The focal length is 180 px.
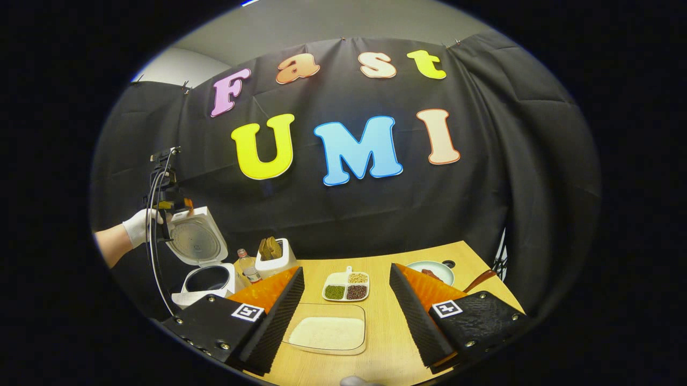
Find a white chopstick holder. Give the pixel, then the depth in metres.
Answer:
(275,261), 0.485 metres

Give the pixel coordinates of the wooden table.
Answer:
(386,343)

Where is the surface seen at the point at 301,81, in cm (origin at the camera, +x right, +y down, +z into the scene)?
(-21.1, -63.3, 65.0)

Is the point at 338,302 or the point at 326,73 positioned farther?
the point at 326,73

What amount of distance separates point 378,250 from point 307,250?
1.132 ft

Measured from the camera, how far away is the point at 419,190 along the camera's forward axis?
29.52 inches

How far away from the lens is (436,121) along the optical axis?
2.274ft

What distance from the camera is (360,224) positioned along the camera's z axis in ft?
2.56

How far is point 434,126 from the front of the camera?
0.70 metres

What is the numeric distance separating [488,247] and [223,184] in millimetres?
1467

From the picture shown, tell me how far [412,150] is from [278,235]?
0.78 meters

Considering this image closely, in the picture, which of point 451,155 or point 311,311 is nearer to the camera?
point 311,311

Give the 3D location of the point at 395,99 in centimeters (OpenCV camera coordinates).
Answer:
(23.6, -51.7, 67.8)

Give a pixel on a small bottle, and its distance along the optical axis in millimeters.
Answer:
(248, 268), 476 millimeters

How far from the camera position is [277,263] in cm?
47.5

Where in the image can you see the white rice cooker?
(206,279)

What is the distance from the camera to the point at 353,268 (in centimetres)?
63.8

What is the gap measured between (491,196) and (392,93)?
767mm

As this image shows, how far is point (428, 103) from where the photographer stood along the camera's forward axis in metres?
0.68

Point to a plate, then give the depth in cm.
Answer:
[444, 274], 47.2 cm

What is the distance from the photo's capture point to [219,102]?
66.3 centimetres
